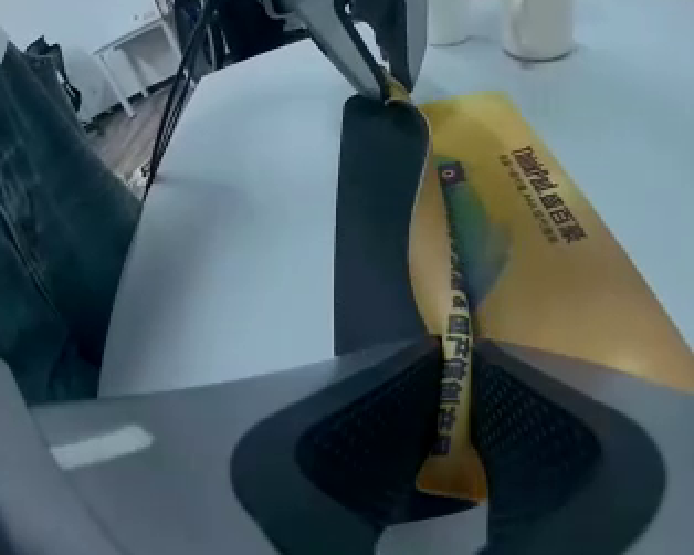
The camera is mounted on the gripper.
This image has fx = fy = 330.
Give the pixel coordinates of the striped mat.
not in this picture
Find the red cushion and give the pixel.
red cushion not visible
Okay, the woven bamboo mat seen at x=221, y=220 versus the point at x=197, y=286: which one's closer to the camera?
not visible
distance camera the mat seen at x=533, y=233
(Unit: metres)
0.163 metres
